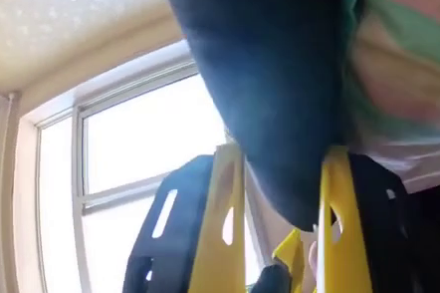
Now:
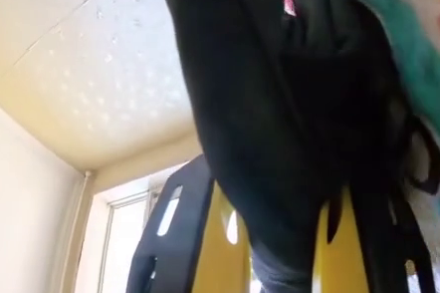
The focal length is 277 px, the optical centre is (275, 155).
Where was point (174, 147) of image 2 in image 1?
[99, 55]
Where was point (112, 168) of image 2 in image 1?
[36, 86]
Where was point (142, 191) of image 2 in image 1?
[68, 107]
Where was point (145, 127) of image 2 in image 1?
[67, 36]
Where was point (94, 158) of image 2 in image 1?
[16, 78]
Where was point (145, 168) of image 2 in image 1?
[70, 81]
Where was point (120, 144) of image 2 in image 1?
[42, 58]
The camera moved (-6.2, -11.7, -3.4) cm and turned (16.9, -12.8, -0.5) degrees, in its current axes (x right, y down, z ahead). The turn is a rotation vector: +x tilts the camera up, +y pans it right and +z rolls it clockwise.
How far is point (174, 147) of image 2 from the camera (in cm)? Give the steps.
Same point in image 1: (99, 55)
Lens distortion: too large to triangulate
Depth by eye ~ 244.7 cm
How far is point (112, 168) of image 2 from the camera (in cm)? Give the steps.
Same point in image 1: (36, 86)
Lens distortion: too large to triangulate
Depth by eye ~ 260.2 cm
